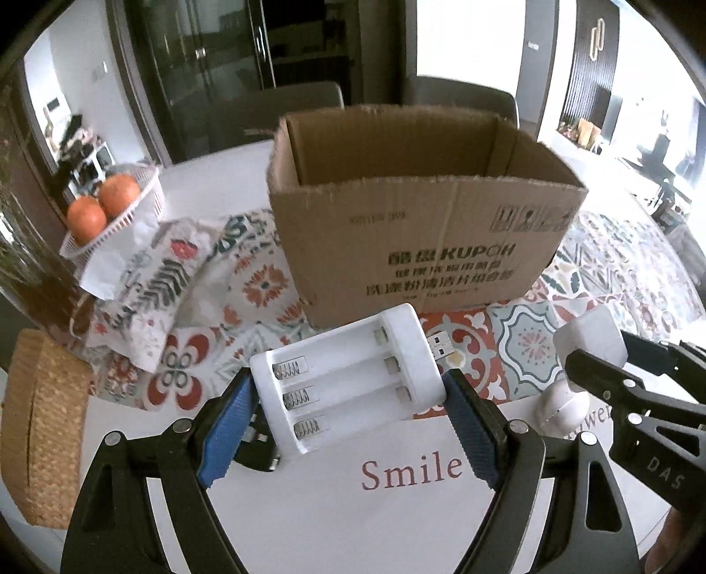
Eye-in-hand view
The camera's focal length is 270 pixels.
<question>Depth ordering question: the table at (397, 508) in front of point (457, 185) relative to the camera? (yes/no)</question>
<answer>No.</answer>
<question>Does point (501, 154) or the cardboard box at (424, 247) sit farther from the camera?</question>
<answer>Point (501, 154).</answer>
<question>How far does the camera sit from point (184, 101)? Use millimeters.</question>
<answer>Approx. 1032 mm.</answer>
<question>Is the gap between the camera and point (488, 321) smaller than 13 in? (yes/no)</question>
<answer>Yes.</answer>
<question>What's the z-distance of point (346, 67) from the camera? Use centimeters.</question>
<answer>Approx. 110.9 cm.</answer>
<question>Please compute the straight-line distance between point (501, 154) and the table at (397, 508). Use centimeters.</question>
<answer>Approx. 35.5 cm.</answer>
